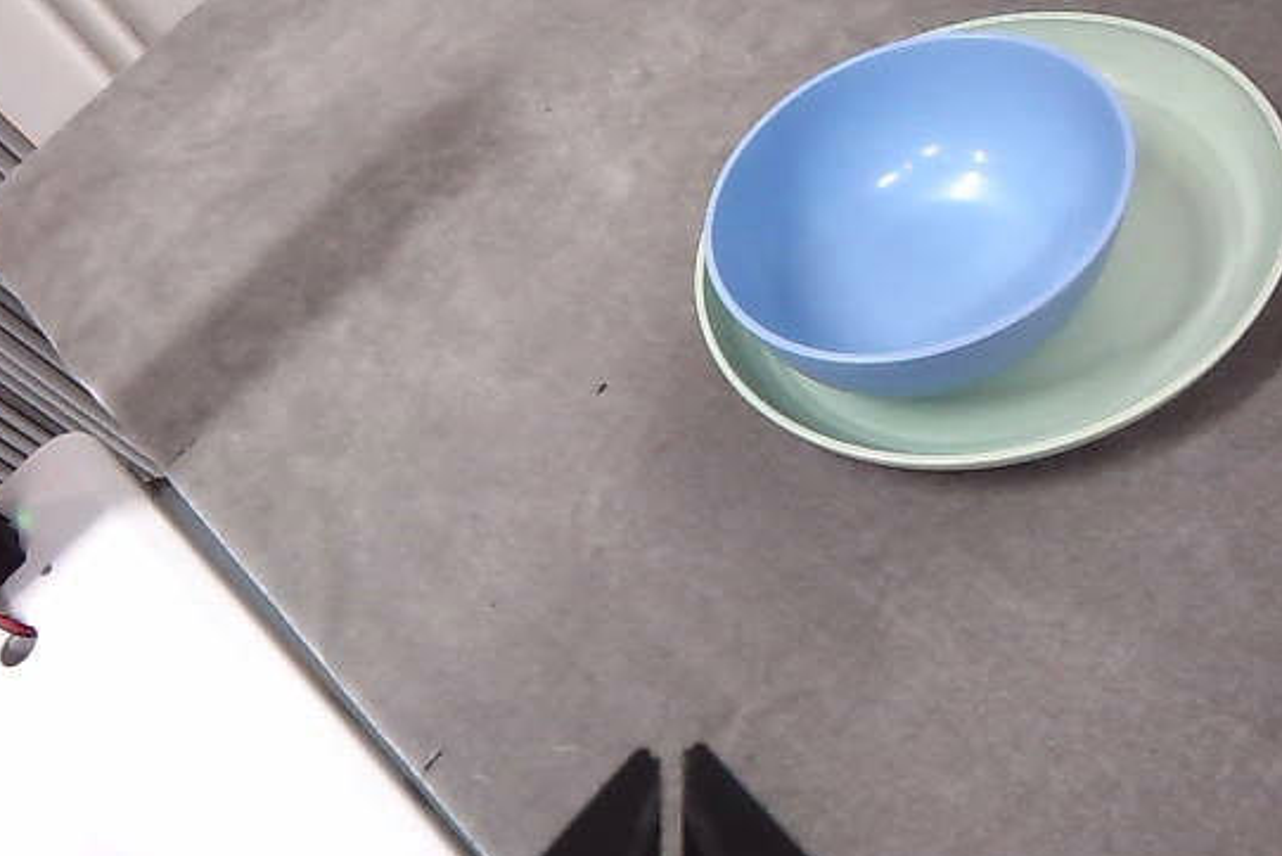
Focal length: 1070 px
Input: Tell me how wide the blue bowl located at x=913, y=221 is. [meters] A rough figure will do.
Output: 0.13 meters
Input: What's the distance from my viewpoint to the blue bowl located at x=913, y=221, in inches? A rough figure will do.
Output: 16 inches
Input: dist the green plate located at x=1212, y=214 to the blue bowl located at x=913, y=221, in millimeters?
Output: 99 millimeters
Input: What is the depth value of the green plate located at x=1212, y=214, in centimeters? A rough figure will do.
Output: 36 centimeters
